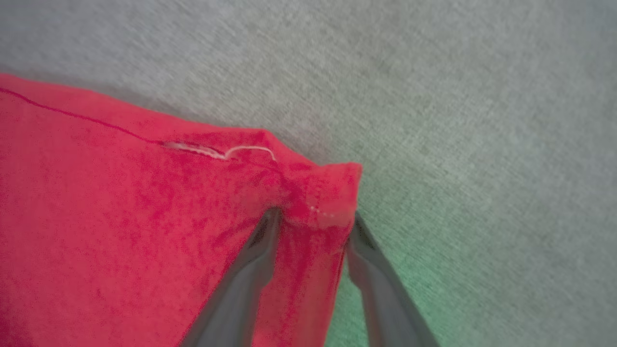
Query: depth of the surface at <486, 160>
Report lengths in cm. Round it. Number only.
Result: 10
Query: How far does the camera sit from the surface at <551, 176>? Report lengths in cm. Round it. Number only.
Result: 10
Query: Distance, the surface at <556, 181> to the surface at <167, 36>? Report lengths in cm. Round it. Number only.
Result: 18
Query: How far off is the surface at <73, 63> from the surface at <486, 160>? Report lengths in cm. Round it. Number only.
Result: 18
